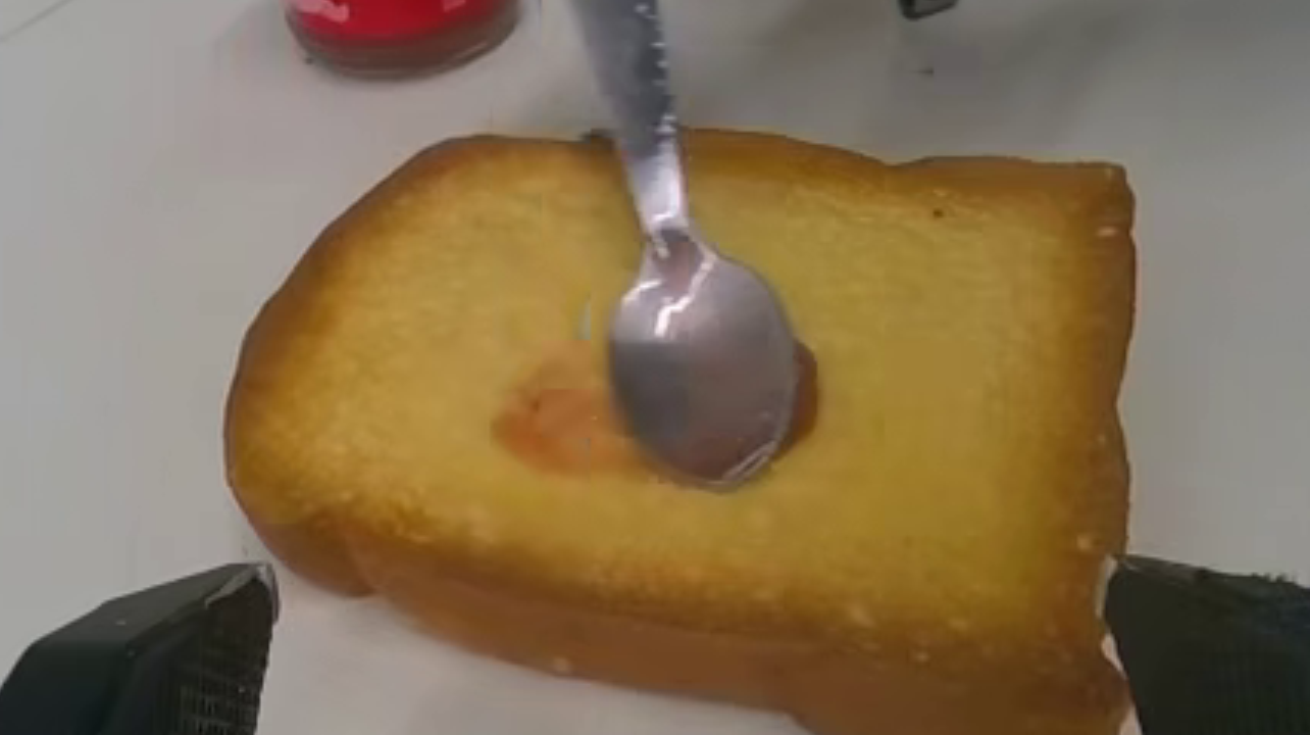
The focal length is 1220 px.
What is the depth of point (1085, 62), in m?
0.270
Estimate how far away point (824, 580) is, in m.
0.151
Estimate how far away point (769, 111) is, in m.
0.271
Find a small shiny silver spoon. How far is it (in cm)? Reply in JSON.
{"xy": [702, 341], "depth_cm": 16.5}
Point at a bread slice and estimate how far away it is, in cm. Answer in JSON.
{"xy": [430, 454], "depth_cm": 17.9}
